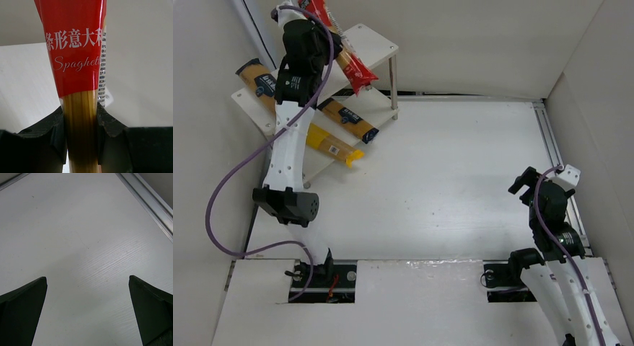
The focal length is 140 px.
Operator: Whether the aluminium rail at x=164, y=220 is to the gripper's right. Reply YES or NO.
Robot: YES
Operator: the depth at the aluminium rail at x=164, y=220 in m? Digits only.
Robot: 0.358
